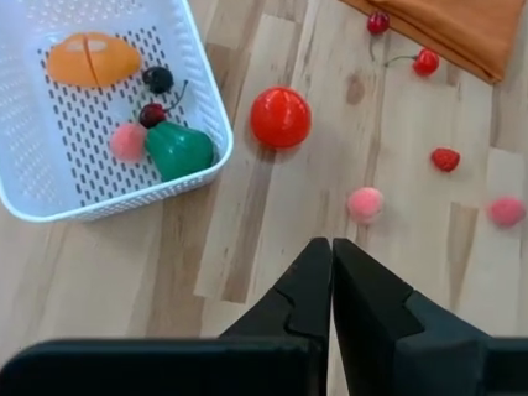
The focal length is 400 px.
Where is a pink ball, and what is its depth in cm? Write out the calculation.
Pixel: (126, 139)
Edge pixels: (125, 162), (129, 123)
Size in pixels = √((129 - 125)² + (162 - 123)²) = 39 px
True size ≈ 3.3 cm
Depth = focal length · true size / size in pixels = 400 · 3.3 / 39 = 33.8 cm
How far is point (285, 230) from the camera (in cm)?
36.3
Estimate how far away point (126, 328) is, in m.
0.319
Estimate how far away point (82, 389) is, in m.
0.035
